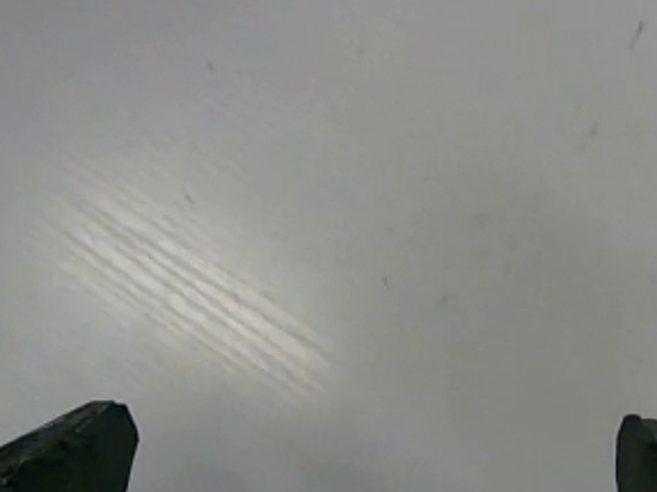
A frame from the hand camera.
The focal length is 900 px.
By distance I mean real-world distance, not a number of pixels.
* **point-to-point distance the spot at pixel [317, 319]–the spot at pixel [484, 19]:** 6.1 inches
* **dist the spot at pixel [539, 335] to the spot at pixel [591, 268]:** 1.5 inches
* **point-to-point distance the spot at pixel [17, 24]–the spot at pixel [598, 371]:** 11.3 inches
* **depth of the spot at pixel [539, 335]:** 15.4 inches
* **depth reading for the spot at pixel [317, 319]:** 15.0 inches
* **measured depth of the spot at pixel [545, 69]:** 16.1 inches
